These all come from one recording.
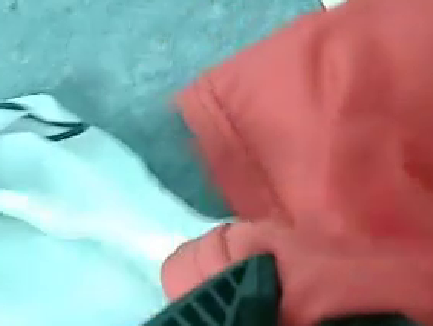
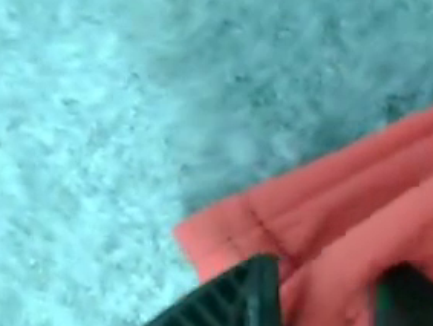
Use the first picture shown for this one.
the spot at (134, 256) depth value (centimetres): 23.6
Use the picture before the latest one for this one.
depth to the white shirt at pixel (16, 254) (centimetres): 23.1
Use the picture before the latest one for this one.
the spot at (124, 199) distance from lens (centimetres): 25.4
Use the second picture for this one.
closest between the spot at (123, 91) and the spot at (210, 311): spot at (210, 311)
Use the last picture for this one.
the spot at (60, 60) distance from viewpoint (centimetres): 13.8
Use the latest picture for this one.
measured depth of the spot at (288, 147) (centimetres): 13.0
